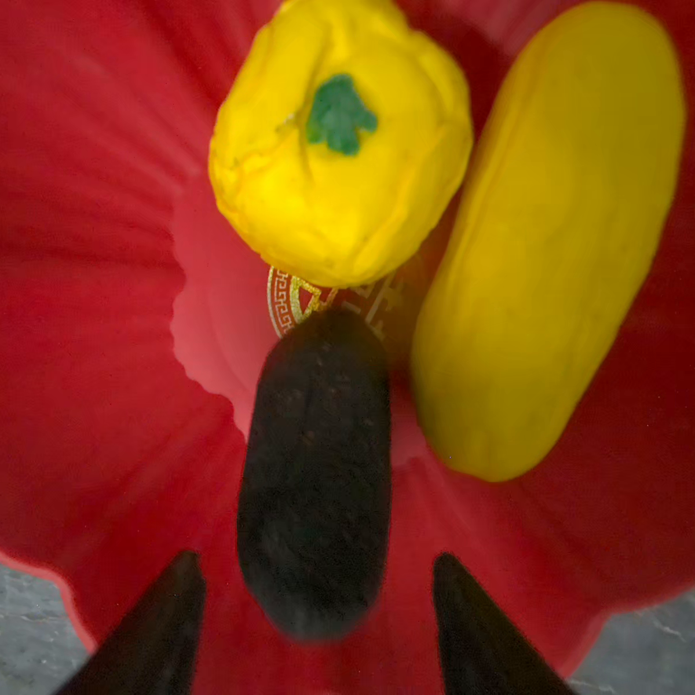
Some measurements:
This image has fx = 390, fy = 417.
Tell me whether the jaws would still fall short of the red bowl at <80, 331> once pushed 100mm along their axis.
No.
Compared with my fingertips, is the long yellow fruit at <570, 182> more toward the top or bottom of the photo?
Top.
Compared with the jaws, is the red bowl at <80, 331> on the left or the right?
Left.
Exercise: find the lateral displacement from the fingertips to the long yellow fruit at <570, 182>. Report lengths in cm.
5.8cm right.
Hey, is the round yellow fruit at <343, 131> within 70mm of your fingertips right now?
No.
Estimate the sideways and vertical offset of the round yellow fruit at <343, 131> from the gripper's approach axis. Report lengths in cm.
0.5cm right, 8.8cm up.
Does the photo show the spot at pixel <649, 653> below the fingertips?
Yes.
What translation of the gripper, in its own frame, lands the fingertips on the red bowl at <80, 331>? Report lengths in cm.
8.0cm left, 3.3cm up, 5.7cm forward.
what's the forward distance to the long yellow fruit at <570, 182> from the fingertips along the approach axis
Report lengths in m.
0.034m.
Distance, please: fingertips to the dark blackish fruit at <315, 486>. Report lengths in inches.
0.9in.
